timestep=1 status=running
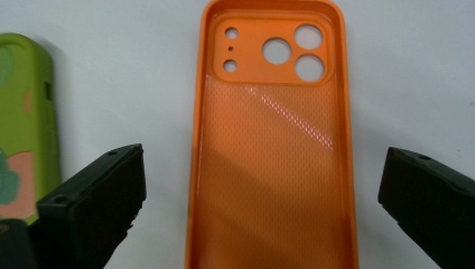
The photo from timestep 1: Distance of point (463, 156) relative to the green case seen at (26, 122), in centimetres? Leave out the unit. 21.1
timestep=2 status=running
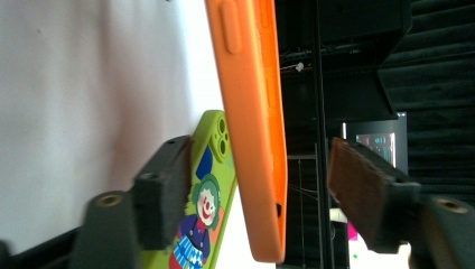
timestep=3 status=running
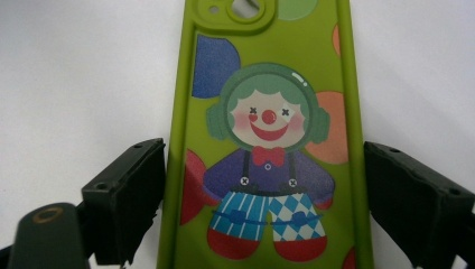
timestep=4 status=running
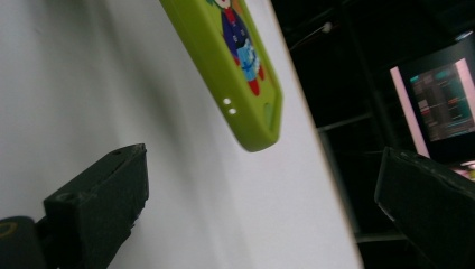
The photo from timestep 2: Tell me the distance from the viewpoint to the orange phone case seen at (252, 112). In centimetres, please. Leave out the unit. 7.2
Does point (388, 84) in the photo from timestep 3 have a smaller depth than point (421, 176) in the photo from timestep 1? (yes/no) no
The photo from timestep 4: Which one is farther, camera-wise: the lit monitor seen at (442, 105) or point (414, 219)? lit monitor seen at (442, 105)
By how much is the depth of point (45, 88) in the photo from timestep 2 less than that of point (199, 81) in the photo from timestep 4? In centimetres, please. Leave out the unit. 11.4
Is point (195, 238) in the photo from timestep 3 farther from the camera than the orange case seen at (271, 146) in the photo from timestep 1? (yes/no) no
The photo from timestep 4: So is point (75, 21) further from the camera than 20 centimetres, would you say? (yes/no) no
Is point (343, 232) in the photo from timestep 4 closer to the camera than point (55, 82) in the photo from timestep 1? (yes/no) no
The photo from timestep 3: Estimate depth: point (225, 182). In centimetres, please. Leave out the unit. 9.0
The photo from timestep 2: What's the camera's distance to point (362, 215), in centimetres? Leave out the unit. 7.8
